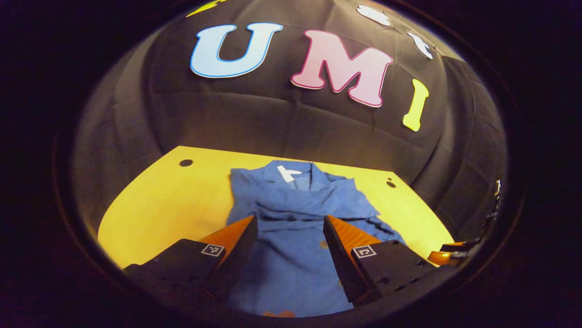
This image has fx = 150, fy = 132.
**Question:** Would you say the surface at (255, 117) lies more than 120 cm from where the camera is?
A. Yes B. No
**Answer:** B. No

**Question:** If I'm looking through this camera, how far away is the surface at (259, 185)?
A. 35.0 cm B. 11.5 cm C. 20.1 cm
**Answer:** A. 35.0 cm

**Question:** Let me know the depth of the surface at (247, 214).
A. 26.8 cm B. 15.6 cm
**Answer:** A. 26.8 cm

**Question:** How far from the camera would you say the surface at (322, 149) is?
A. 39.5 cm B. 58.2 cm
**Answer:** B. 58.2 cm

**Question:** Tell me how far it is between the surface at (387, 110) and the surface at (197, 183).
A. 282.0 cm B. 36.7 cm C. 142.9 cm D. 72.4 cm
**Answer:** D. 72.4 cm

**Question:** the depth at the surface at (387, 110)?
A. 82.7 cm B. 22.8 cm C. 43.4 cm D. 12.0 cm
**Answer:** C. 43.4 cm

